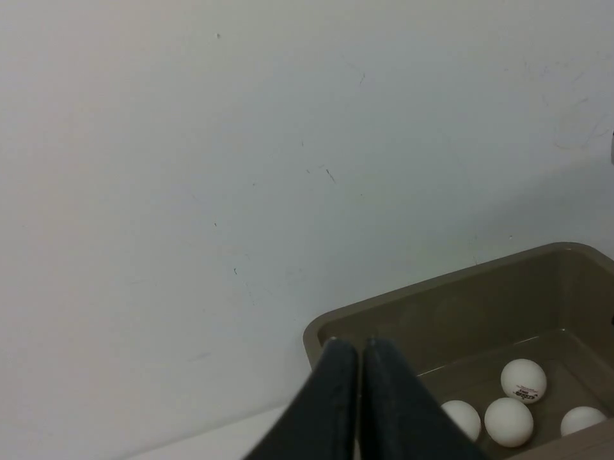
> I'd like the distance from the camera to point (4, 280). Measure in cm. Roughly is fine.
47 centimeters
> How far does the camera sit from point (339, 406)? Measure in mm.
87 millimeters
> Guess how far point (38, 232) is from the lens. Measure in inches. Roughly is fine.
18 inches
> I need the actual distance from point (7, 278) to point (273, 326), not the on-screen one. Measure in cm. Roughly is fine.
22 centimeters
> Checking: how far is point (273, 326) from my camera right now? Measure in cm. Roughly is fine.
55 centimeters
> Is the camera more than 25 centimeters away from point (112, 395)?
Yes
